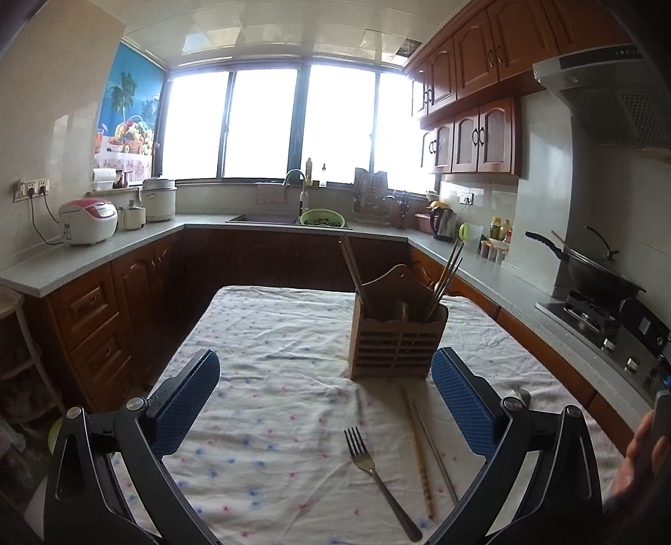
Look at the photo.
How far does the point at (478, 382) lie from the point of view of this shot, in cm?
The camera is separated from the point at (478, 382) by 7.5 centimetres.
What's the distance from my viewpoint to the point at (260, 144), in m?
From the viewpoint of this photo, the point at (260, 144) is 2.029 metres away.
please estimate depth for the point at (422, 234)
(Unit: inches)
The range from the camera to the point at (422, 234) is 68.4 inches.
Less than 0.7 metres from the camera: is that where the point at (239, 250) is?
No
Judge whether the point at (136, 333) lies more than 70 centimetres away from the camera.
Yes
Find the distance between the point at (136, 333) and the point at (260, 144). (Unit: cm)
A string stretched from the point at (136, 333) to the point at (260, 144) would measure 180.0 centimetres.
